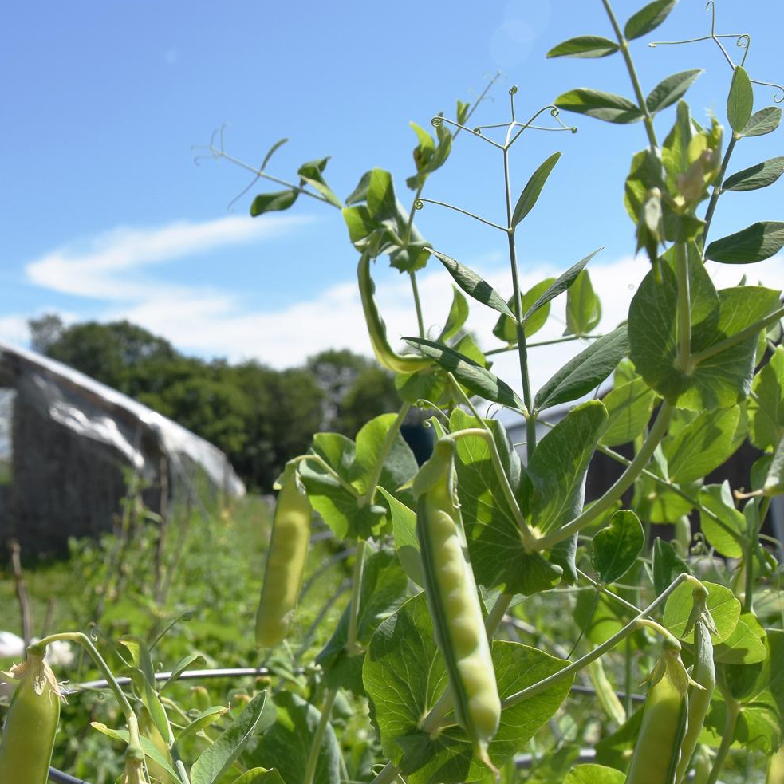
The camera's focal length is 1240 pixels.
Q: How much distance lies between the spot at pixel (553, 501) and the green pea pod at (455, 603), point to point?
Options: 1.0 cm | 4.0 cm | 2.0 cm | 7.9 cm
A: 4.0 cm
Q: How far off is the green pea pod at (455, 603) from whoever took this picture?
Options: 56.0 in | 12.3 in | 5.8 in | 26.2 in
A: 12.3 in
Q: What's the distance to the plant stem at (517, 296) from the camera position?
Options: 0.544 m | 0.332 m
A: 0.332 m
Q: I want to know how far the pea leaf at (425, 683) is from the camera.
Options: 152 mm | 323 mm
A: 323 mm
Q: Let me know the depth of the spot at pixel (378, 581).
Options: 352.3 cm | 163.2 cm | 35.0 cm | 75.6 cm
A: 35.0 cm
